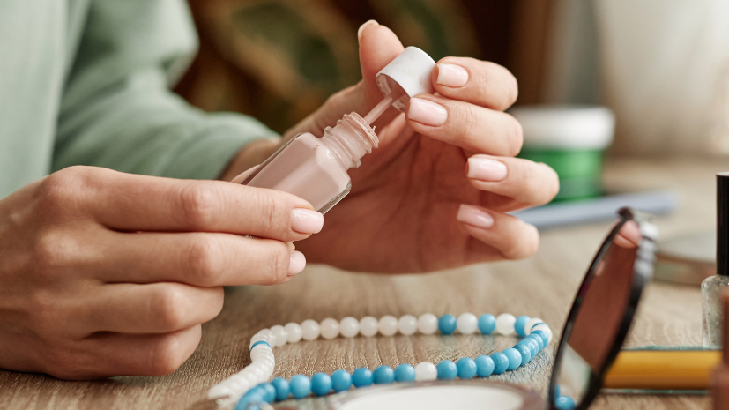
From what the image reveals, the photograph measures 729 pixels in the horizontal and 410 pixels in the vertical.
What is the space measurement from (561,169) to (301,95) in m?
1.16

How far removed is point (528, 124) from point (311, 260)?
510 millimetres

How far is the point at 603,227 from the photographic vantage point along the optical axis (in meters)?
0.89

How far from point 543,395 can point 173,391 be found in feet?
0.62

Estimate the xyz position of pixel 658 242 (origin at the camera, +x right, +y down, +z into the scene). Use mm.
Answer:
(274, 34, 727)

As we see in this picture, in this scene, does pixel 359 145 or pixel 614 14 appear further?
pixel 614 14

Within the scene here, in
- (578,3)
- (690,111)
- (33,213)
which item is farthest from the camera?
(578,3)

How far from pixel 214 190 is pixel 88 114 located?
52cm

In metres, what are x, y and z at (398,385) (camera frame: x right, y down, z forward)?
(0.02, 0.09, 0.38)

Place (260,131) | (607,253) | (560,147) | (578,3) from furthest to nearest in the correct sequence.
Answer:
(578,3) > (560,147) > (260,131) > (607,253)

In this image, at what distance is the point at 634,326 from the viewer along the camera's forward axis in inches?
20.0

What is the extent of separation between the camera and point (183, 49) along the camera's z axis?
3.22 feet

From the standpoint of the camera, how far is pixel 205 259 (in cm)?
40

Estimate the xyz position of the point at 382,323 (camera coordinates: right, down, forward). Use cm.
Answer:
(1, 8, 52)

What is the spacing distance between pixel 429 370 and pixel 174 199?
0.53 feet

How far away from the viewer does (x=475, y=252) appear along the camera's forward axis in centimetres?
59

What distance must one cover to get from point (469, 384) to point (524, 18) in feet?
6.74

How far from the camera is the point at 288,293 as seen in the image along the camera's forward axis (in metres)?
0.64

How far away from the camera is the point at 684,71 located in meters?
1.45

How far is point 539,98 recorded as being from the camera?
228 cm

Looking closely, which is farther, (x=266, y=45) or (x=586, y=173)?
(x=266, y=45)

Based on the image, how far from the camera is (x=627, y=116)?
1558 mm

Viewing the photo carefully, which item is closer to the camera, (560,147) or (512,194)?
(512,194)
